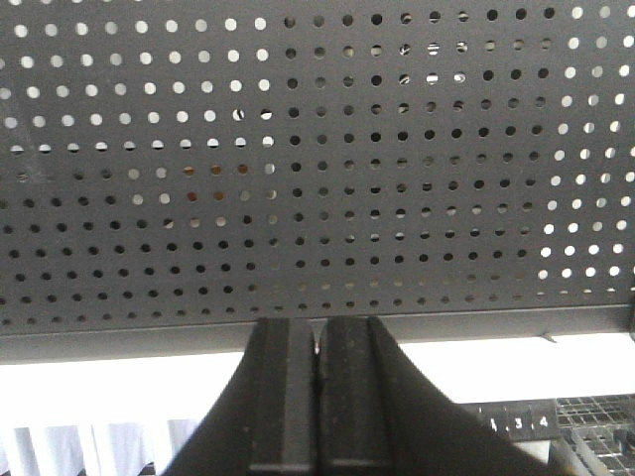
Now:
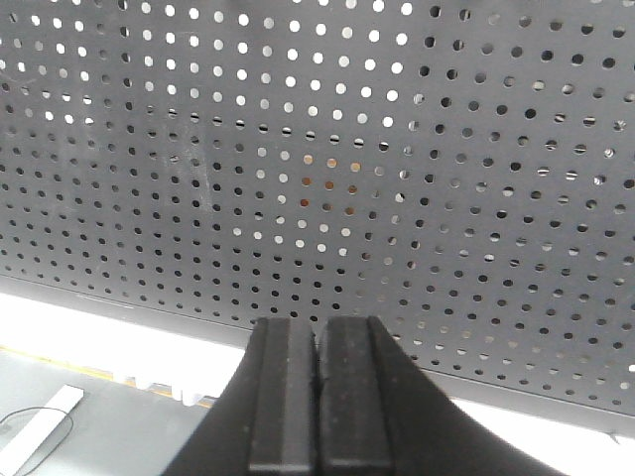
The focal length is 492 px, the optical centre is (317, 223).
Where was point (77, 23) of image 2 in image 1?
out of view
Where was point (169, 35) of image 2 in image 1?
out of view
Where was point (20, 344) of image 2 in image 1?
out of view
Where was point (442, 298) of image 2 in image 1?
[339, 247]
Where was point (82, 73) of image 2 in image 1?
out of view
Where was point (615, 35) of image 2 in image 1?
out of view
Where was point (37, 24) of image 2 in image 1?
out of view
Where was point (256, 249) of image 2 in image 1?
[116, 244]
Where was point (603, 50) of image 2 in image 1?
out of view
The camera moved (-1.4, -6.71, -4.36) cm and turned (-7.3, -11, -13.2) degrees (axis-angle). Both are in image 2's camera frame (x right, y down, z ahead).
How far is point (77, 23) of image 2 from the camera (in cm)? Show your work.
In image 1: out of view, so can't triangulate
Estimated depth ≈ 32.2 cm
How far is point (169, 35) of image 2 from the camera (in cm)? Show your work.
In image 1: out of view, so can't triangulate
Estimated depth ≈ 31.2 cm
